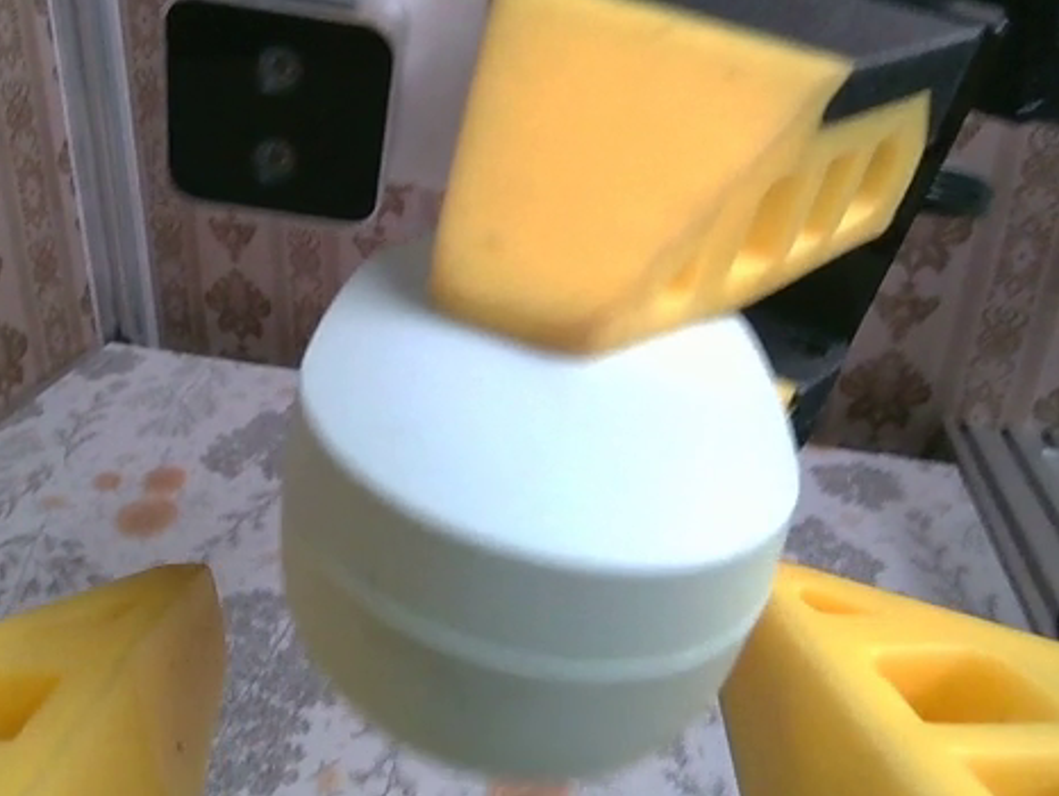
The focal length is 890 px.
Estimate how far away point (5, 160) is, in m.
0.705
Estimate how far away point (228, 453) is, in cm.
64.5
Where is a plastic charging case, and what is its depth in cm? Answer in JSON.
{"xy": [532, 574], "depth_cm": 6.1}
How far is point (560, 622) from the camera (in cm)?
6.2
